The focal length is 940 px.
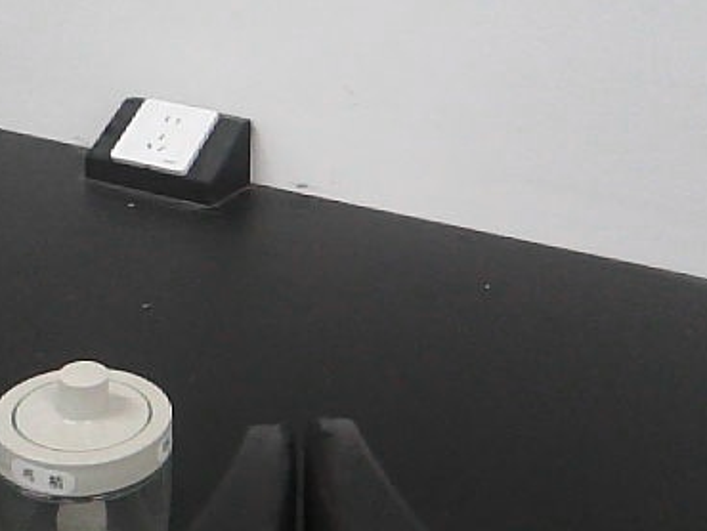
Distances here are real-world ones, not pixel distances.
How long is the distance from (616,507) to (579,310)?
0.826ft

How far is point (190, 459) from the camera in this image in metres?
0.544

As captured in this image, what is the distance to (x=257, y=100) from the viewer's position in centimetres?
96.1

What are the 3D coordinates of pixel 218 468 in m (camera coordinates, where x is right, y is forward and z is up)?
(-0.077, 0.538, -0.117)

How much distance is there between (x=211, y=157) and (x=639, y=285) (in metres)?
0.416

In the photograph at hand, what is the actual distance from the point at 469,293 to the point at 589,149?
0.618 feet

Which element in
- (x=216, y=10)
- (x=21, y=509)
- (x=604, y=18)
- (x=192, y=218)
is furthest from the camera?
(x=216, y=10)

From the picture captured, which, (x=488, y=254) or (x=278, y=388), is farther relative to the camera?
(x=488, y=254)

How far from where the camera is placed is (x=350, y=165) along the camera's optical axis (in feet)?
3.115

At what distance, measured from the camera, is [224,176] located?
0.929 m

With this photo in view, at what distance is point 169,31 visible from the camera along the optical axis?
96.8 centimetres

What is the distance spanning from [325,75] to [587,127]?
0.252 metres

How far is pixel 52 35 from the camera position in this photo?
1.020m

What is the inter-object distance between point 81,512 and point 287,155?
609mm

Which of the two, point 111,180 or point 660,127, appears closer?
point 660,127

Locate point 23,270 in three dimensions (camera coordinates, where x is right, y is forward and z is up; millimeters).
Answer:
(-265, 747, -4)

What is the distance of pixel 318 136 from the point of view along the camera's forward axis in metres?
0.951

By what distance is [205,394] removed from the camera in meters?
0.607

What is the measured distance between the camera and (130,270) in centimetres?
76.6

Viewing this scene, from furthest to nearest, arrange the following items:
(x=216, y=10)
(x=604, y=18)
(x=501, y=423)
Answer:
(x=216, y=10) → (x=604, y=18) → (x=501, y=423)

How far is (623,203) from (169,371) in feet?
1.499

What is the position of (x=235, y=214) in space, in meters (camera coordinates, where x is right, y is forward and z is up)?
(-0.113, 0.904, 0.049)

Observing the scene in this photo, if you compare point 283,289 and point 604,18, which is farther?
point 604,18
